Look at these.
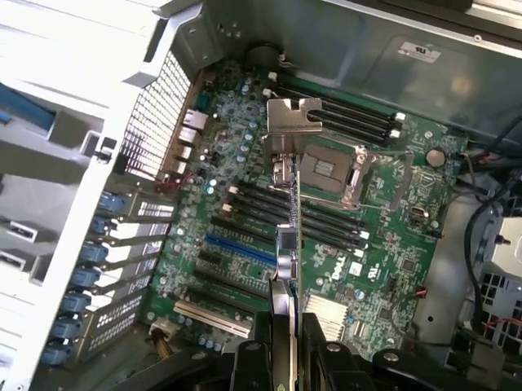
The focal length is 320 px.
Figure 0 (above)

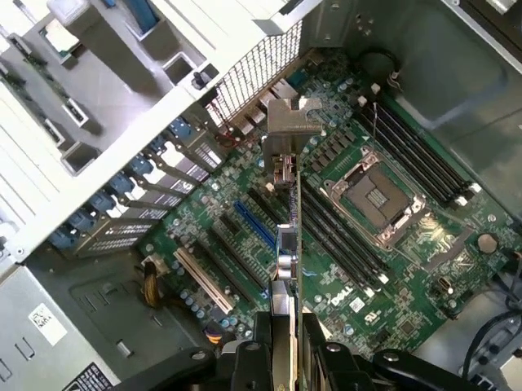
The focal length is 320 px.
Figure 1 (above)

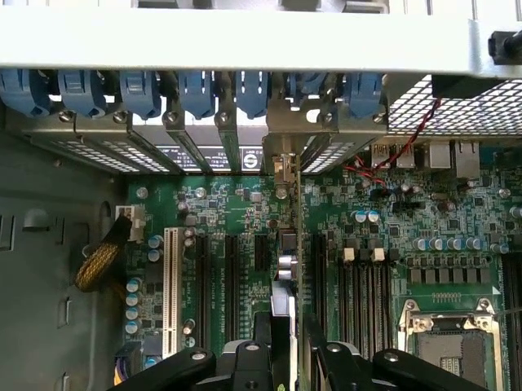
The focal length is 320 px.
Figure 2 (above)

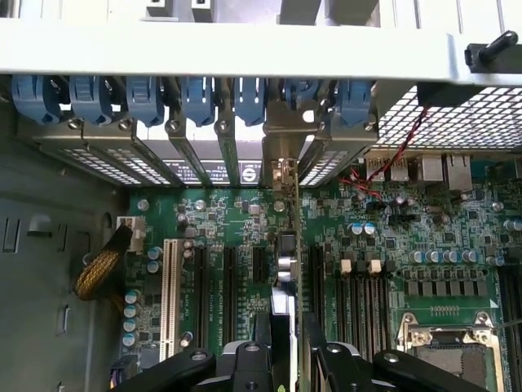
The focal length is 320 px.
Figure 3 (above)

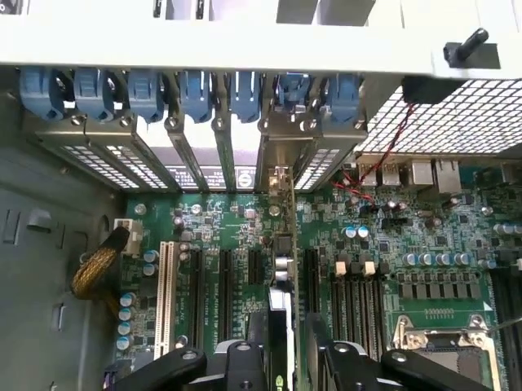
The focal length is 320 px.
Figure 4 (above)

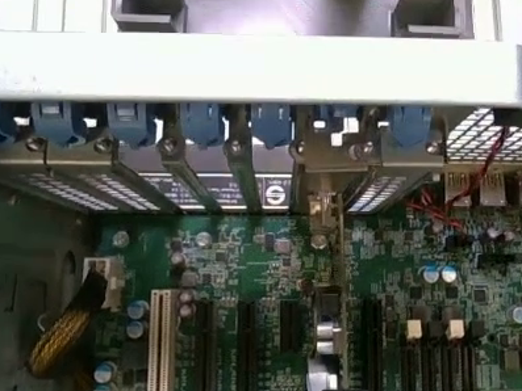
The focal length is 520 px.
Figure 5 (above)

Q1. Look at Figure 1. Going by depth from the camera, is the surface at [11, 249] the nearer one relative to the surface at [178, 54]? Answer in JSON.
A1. {"answer": true}

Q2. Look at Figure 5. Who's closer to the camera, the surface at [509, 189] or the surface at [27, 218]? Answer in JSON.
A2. {"answer": "surface at [27, 218]"}

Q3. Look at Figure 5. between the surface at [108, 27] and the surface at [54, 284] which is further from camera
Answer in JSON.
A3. {"answer": "surface at [108, 27]"}

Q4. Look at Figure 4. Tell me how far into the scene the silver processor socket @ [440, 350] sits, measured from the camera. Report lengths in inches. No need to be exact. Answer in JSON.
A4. {"answer_in": 9}

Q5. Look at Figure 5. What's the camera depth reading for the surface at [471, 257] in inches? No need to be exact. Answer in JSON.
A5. {"answer_in": 10}

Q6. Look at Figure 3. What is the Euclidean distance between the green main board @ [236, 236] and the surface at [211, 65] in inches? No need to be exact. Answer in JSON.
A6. {"answer_in": 6}

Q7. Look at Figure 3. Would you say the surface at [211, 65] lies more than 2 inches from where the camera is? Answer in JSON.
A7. {"answer": true}

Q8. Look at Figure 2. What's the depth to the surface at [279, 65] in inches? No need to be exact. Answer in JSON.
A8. {"answer_in": 3}

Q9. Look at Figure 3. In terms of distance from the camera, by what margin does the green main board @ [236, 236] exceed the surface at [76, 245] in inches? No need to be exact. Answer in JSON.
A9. {"answer_in": 2}

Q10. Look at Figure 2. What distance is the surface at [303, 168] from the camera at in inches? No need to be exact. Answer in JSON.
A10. {"answer_in": 8}

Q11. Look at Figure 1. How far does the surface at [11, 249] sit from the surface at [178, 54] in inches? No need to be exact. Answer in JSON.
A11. {"answer_in": 10}

